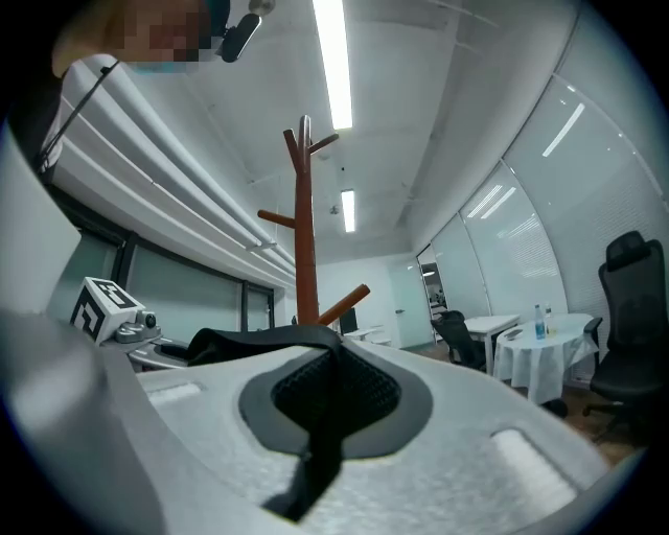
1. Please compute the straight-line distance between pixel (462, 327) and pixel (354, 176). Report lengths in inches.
112.4 inches
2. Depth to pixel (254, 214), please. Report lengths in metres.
2.376 metres
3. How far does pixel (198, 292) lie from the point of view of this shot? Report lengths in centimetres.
156.0 centimetres
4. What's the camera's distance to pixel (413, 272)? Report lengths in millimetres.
4166 millimetres
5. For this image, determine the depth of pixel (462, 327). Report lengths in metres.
1.254 metres
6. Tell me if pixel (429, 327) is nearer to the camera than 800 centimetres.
Yep
